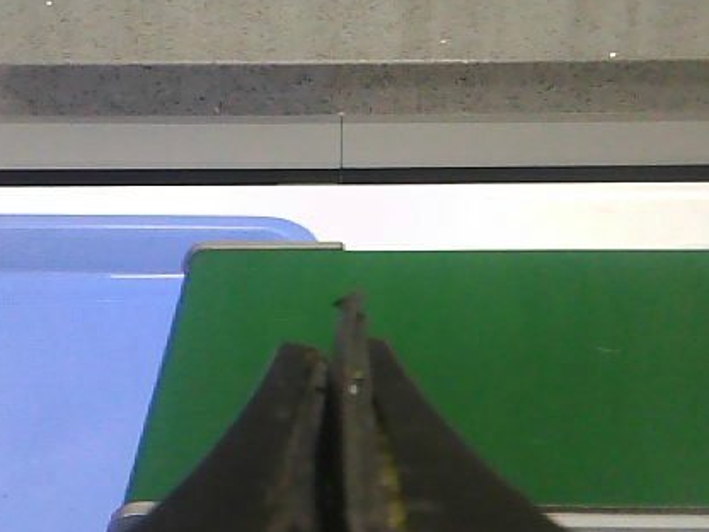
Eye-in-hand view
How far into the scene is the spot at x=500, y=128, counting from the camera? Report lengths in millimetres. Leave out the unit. 565
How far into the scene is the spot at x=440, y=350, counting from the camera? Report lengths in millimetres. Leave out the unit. 360
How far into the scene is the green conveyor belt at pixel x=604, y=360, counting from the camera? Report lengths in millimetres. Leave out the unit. 355
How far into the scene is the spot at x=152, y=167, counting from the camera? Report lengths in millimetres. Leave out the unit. 586
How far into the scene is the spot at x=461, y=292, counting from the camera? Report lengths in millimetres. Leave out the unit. 390
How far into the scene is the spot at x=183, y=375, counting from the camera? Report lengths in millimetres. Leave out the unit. 346
